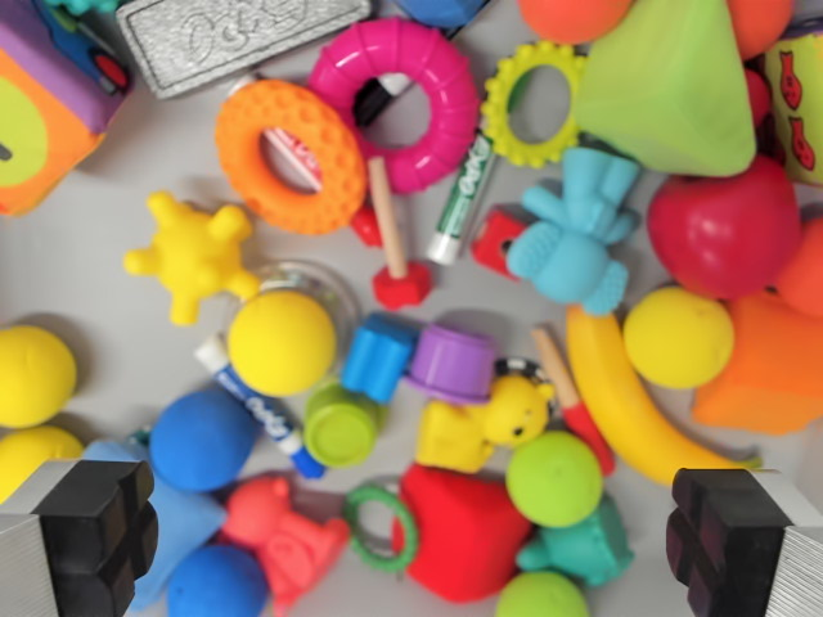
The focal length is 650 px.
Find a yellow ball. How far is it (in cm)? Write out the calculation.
Pixel: (280, 341)
Edge pixels: (228, 343), (337, 343)
Apparent size = 337 − 228 = 109 px
True size ≈ 6.2 cm
Depth = focal length × true size ÷ apparent size = 650 × 6.2 ÷ 109 = 37.0 cm
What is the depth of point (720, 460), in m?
0.42
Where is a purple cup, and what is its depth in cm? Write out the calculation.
Pixel: (453, 363)
Edge pixels: (413, 355), (492, 376)
Apparent size = √((492 − 413)² + (376 − 355)²) = 82 px
True size ≈ 5.0 cm
Depth = focal length × true size ÷ apparent size = 650 × 5.0 ÷ 82 = 39.6 cm
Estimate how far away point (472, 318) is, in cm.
42.5
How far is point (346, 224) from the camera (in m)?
0.37
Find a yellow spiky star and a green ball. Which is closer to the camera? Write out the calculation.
Yellow spiky star: at (193, 253), depth ≈ 35.5 cm
Green ball: at (556, 477), depth ≈ 40.3 cm
Compare the depths: 35.5 < 40.3
Closer to the camera: yellow spiky star
